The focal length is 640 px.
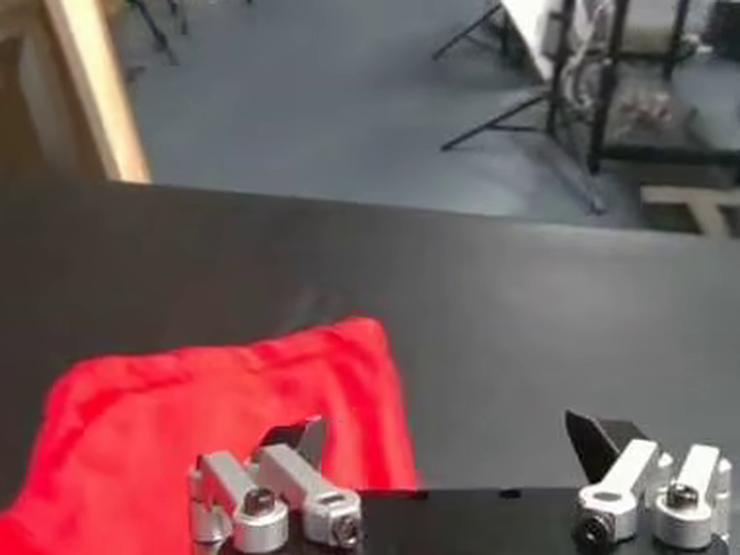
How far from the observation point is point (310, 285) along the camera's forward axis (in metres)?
0.347

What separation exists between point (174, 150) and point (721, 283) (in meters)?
2.258

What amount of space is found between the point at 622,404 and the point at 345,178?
6.280 feet

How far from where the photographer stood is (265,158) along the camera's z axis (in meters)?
2.285

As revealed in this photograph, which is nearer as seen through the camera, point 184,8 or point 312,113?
point 312,113

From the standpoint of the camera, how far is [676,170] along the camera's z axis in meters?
2.082

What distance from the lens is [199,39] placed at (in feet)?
11.045

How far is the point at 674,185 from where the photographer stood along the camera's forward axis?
1990 mm

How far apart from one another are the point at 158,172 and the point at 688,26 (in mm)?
2740

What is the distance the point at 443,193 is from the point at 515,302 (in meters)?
1.724

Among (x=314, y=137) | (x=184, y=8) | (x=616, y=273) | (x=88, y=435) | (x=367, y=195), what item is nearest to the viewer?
(x=88, y=435)

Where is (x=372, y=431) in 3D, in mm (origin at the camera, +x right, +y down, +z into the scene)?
(2, 60, 251)

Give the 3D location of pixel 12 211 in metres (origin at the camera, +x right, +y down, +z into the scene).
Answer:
(-0.223, -0.041, 0.417)

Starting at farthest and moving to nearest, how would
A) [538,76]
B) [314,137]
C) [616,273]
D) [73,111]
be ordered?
[538,76], [314,137], [73,111], [616,273]

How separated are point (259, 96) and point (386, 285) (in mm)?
2548

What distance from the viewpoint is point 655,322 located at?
1.026 feet

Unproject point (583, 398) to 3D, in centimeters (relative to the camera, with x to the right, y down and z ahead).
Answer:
(9.4, 5.3, 27.6)

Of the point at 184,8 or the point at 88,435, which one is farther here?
the point at 184,8

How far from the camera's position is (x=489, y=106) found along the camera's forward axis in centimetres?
258.0

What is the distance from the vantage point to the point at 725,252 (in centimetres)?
35.9

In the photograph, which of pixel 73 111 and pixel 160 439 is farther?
pixel 73 111

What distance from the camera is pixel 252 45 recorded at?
10.725ft

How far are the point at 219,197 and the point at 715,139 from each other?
93.80 inches
